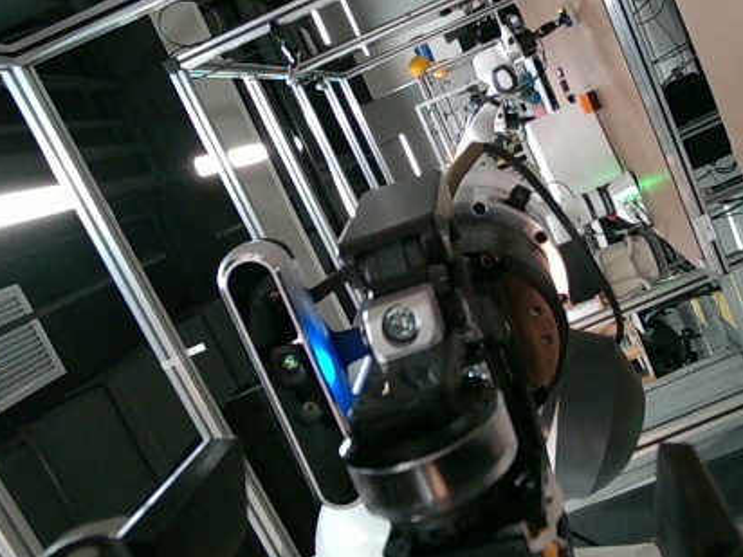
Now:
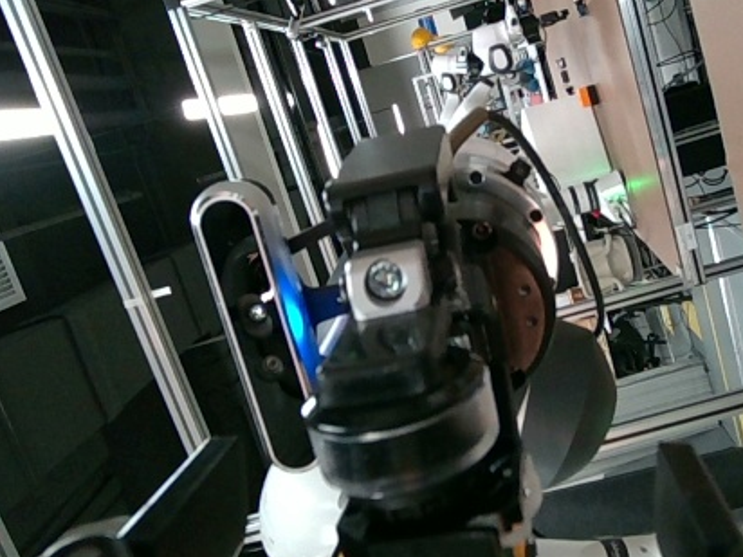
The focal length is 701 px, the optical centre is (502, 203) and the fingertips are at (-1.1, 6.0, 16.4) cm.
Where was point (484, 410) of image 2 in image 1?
[501, 430]
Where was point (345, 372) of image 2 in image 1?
[373, 411]
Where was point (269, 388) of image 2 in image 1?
[310, 432]
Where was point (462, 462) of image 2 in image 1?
[487, 479]
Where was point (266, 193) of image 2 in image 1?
[284, 249]
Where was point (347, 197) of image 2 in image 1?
[357, 251]
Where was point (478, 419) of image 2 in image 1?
[497, 438]
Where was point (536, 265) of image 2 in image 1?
[544, 286]
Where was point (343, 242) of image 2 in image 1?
[361, 290]
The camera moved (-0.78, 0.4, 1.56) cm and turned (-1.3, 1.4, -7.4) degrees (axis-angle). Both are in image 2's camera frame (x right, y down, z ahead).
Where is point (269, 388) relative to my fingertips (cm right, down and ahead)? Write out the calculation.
In image 1: (310, 432)
Lens distortion: small
With the camera's turn undone = (310, 432) rotated by (1.3, -1.4, 7.4) degrees = (266, 389)
Shift in x = 266 - 269 = -3 px, too small to triangulate
Estimated depth ≈ 27.9 cm
Right of the camera = (x - centre x) × depth / focal length = (269 - 502) × 27.9 / 701 = -9.3 cm
Down from the camera = (y - centre y) × depth / focal length = (388 - 203) × 27.9 / 701 = 7.4 cm
From the fingertips = (right, down, depth) - fingertips = (-9.3, 7.4, 27.9) - (-1.1, 6.0, 16.4) = (-8.2, 1.4, 11.5) cm
Between the fingers? no
